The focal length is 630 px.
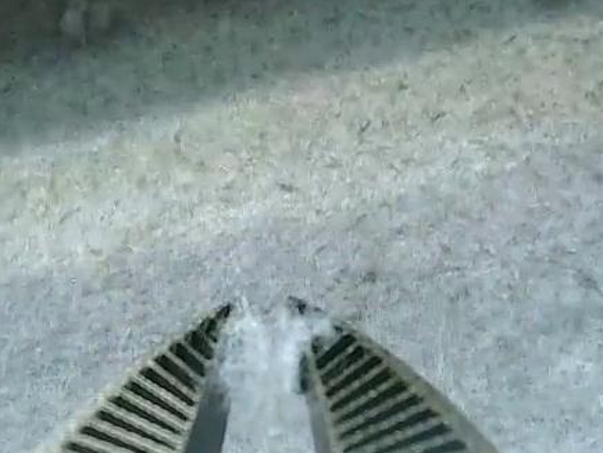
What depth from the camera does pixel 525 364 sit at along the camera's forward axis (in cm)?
29.9

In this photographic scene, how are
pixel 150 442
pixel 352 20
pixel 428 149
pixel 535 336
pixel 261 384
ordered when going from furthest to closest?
pixel 352 20, pixel 428 149, pixel 535 336, pixel 261 384, pixel 150 442

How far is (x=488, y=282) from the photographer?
1.032ft

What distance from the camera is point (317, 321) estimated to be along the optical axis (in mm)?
123

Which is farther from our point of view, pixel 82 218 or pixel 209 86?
pixel 209 86

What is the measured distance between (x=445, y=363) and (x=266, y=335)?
0.198 metres

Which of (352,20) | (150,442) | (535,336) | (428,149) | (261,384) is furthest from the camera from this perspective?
(352,20)

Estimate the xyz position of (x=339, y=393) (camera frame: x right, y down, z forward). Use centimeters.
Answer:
(0.6, 2.8, 10.7)

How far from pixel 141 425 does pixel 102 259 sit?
0.787 feet

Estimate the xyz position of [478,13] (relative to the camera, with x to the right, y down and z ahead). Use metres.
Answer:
(0.106, -0.127, 0.379)

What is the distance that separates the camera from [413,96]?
14.07 inches

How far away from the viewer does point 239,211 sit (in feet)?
1.086

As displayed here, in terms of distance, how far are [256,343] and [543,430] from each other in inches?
8.46

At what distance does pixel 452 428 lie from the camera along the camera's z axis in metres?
0.093

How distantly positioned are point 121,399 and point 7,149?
290 millimetres

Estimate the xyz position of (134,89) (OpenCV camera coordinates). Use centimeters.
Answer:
(-9.8, -8.0, 36.2)

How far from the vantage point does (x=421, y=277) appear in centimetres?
31.6

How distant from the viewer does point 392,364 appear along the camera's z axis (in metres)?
0.109

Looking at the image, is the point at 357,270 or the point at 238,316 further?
the point at 357,270

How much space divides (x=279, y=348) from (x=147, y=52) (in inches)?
11.60

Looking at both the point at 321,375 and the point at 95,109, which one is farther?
the point at 95,109

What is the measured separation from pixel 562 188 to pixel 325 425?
273mm

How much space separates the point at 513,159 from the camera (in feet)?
1.119
